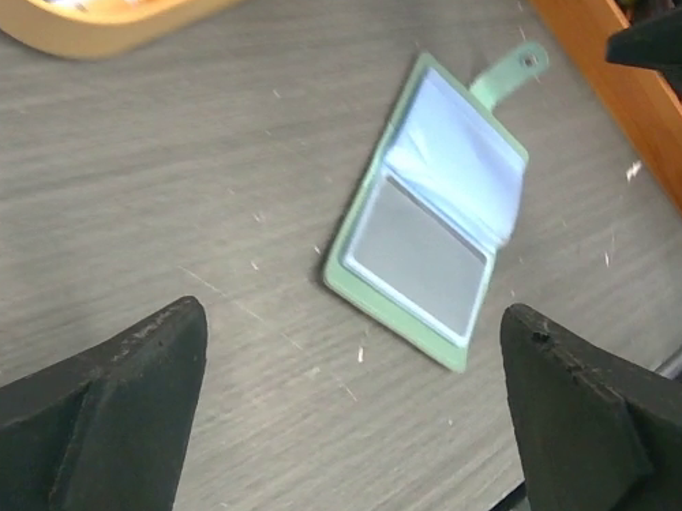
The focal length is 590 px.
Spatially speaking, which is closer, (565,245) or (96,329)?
(96,329)

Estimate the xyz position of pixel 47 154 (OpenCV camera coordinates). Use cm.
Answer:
(-11.2, -3.9, 22.8)

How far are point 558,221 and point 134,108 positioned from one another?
11.21 inches

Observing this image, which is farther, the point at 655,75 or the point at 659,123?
the point at 659,123

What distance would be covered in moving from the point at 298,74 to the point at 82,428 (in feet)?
0.791

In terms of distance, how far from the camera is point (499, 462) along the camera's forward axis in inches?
13.53

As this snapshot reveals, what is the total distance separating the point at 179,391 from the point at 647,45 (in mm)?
213

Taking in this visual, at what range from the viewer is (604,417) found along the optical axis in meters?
0.084

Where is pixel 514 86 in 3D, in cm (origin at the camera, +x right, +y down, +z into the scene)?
(10.9, -10.6, 36.4)

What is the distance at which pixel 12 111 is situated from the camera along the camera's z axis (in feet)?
0.730

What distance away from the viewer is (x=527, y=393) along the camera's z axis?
12.4 cm

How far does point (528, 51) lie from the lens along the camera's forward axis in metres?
0.343

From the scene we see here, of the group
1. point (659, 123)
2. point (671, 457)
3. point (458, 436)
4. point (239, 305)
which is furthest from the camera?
point (659, 123)

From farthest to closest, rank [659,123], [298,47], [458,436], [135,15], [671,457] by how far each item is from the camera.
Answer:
1. [659,123]
2. [458,436]
3. [298,47]
4. [135,15]
5. [671,457]

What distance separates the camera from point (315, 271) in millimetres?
289

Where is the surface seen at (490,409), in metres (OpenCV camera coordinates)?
(0.088, 0.090, 0.345)

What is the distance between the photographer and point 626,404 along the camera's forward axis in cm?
8.0

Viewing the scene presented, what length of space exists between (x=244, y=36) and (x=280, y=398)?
172mm

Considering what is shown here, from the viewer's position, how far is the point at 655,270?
46.6cm

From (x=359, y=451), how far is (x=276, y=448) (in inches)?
1.82

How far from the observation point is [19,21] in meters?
0.211

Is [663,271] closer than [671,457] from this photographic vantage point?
No

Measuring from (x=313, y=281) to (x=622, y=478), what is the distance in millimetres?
216
